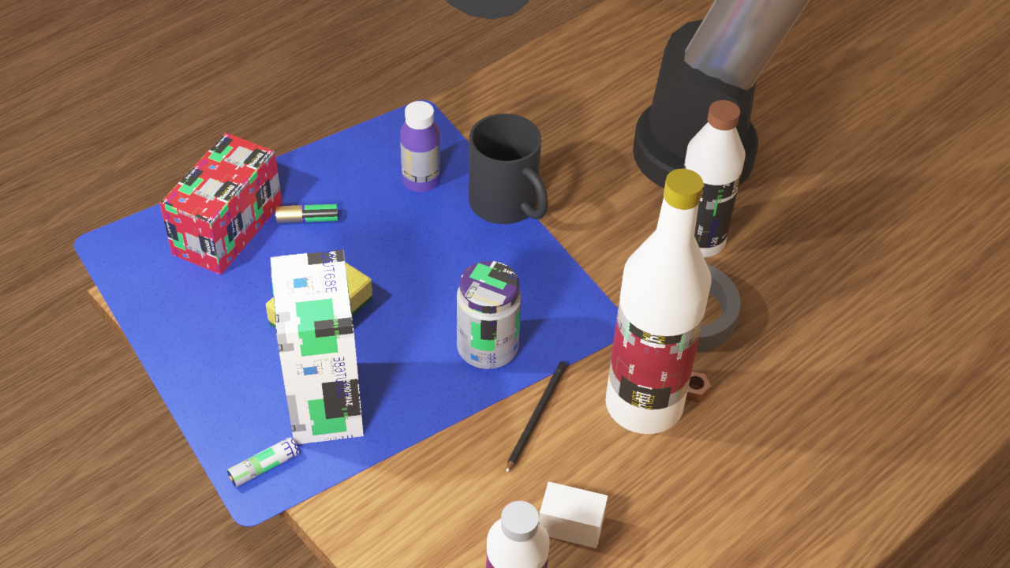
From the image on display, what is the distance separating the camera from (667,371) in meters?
1.207

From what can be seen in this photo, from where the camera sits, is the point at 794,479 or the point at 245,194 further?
the point at 245,194

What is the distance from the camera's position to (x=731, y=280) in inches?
54.27

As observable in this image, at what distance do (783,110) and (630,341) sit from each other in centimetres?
51.9

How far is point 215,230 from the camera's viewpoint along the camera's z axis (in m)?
1.348

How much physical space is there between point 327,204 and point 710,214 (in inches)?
15.99

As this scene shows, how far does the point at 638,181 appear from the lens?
1504mm

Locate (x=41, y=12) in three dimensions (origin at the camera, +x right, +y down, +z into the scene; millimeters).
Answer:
(-963, -565, 2790)

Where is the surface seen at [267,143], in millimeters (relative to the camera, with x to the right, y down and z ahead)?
(-451, -266, 2551)

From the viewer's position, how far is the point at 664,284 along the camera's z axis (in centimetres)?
113.0

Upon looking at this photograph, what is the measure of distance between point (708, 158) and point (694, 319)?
231 millimetres

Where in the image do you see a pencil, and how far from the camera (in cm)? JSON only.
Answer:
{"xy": [536, 415], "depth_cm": 128.0}

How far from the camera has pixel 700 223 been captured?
1392 millimetres

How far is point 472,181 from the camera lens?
1.434 m

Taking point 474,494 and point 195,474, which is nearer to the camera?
point 474,494

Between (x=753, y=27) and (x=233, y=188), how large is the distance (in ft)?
1.797

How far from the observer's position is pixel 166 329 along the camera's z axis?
1.346 meters

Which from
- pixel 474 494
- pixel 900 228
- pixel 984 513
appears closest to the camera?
pixel 474 494
